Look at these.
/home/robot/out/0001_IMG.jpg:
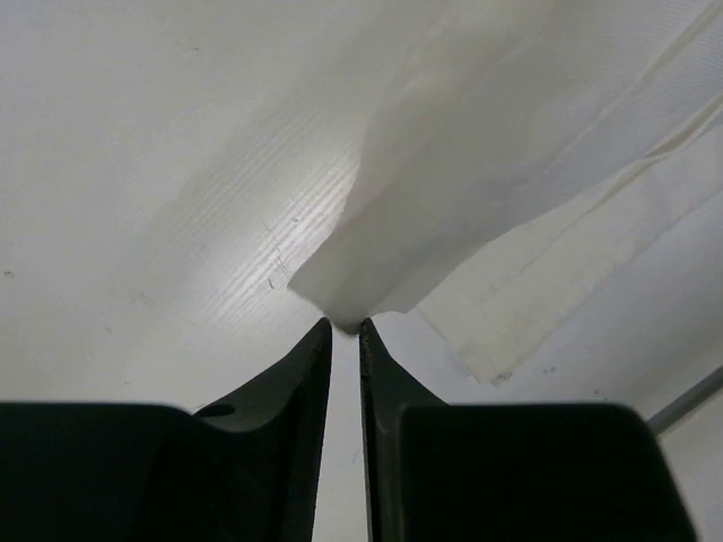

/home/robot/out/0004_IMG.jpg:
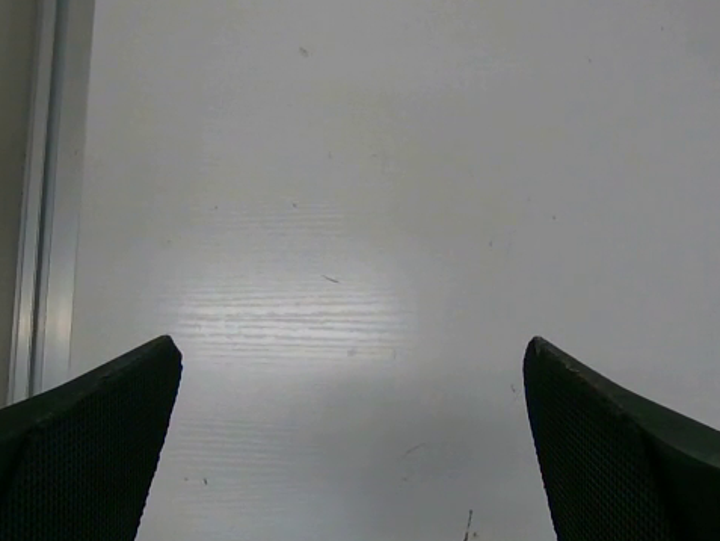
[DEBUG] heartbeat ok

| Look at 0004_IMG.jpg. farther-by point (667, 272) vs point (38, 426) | 328 millimeters |
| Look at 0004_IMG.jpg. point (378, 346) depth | 404 millimeters |
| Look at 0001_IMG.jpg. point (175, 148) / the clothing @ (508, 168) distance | 219 millimeters |
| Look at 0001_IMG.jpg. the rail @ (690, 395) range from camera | 321 millimeters |
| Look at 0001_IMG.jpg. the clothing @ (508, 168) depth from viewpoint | 279 millimeters |
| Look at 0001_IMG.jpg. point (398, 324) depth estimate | 317 millimeters |
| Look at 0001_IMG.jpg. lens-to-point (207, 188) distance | 300 millimeters |
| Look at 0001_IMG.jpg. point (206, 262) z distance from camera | 313 millimeters |
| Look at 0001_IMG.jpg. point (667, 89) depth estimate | 267 millimeters |
